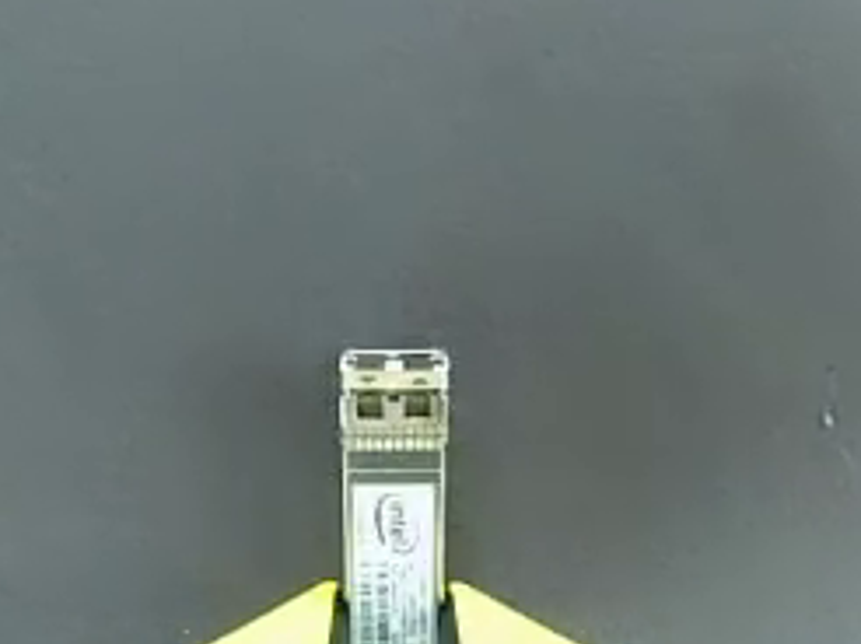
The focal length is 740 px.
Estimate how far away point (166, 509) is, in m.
0.108
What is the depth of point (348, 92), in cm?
10.9
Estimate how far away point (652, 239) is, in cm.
10.9
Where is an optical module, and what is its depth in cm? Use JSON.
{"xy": [393, 474], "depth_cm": 10.1}
